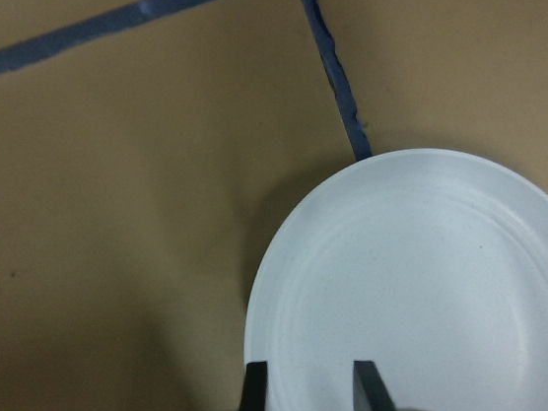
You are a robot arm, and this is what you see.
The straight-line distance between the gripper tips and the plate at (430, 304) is 138 millimetres.
